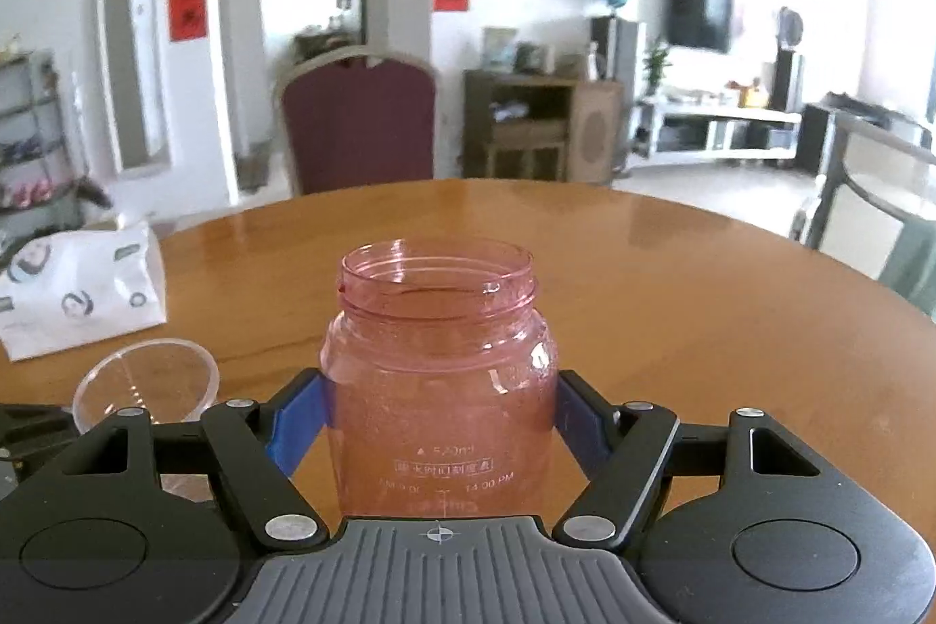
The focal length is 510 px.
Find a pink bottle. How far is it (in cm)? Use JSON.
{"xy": [440, 360], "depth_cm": 10.5}
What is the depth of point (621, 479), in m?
0.071
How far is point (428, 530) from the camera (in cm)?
6.1
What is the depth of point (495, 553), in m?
0.057
